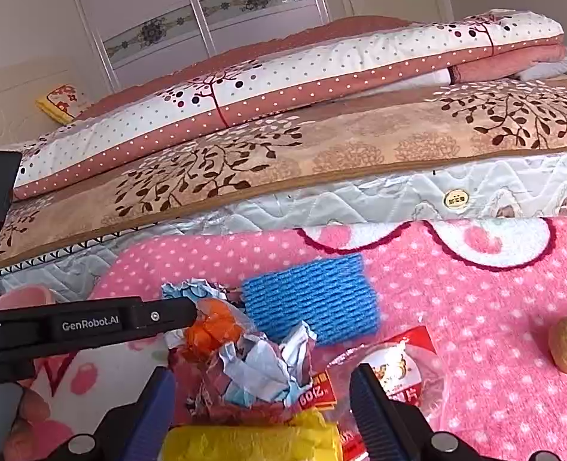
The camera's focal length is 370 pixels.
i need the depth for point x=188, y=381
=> Roughly 24.2 cm.
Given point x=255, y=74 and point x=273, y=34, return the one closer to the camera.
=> Point x=255, y=74.
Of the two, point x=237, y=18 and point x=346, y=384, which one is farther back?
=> Point x=237, y=18.
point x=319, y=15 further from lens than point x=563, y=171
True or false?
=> True.
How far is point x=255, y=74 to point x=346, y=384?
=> Roughly 68.9 cm.
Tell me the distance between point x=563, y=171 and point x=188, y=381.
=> Roughly 67.6 cm.
